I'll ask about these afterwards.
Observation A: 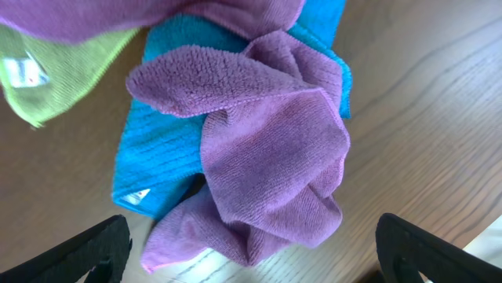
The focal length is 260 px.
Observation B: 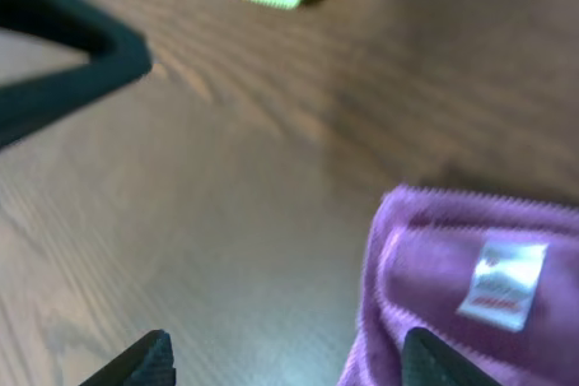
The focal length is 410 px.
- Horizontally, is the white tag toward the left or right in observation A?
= left
